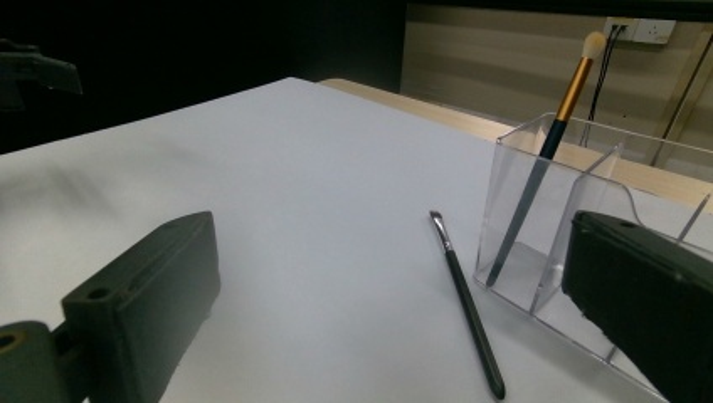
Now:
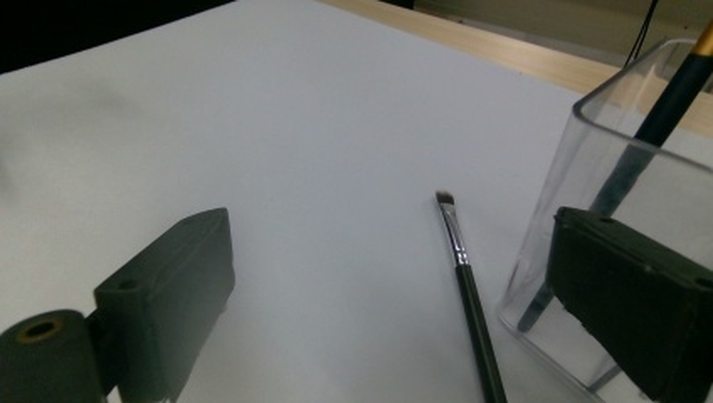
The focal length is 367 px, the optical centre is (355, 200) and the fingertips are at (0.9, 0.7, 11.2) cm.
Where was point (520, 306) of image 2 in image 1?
[485, 272]
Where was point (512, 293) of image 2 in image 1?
[479, 265]
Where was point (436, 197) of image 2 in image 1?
[430, 215]
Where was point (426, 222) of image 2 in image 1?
[423, 229]
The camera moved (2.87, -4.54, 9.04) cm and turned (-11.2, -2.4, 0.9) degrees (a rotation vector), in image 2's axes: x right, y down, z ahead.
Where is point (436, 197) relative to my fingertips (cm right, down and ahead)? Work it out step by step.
In image 1: (430, 215)
Lens distortion: small
With the camera's turn undone = (430, 215) rotated by (11.2, 2.4, -0.9) degrees = (447, 141)
Disparity in y = 141 − 197 = -56 px
Pixels from centre = 141 − 200 = -59 px
Depth = (focal length × move down − pixels from centre × move ahead) / disparity = (367 × (-4.54) − (-59) × 9.04) / (-56) = (-1666.18 − (-533.36)) / (-56) = -1132.82 / (-56) = 20.2 cm
Right of the camera = (x − centre x) × depth / focal length = (436 − 355) × 20.2 / 367 = 4.5 cm
Down from the camera = (y − centre y) × depth / focal length = (197 − 200) × 20.2 / 367 = -0.2 cm
From the fingertips = (right, down, depth) − fingertips = (4.5, -0.2, 20.2) − (0.9, 0.7, 11.2) = (3.6, -0.9, 9.0) cm
Is that point where the fingertips would close? no
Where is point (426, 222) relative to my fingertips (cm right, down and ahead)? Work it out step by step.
In image 1: (423, 229)
Lens distortion: small
With the camera's turn undone = (423, 229) rotated by (11.2, 2.4, -0.9) degrees = (439, 156)
Disparity in y = 156 − 222 = -66 px
Pixels from centre = 156 − 200 = -44 px
Depth = (focal length × move down − pixels from centre × move ahead) / disparity = (367 × (-4.54) − (-44) × 9.04) / (-66) = (-1666.18 − (-397.76)) / (-66) = -1268.42 / (-66) = 19.2 cm
Right of the camera = (x − centre x) × depth / focal length = (426 − 355) × 19.2 / 367 = 3.7 cm
Down from the camera = (y − centre y) × depth / focal length = (222 − 200) × 19.2 / 367 = 1.2 cm
From the fingertips = (right, down, depth) − fingertips = (3.7, 1.2, 19.2) − (0.9, 0.7, 11.2) = (2.8, 0.5, 8.0) cm
Is that point where the fingertips would close? no
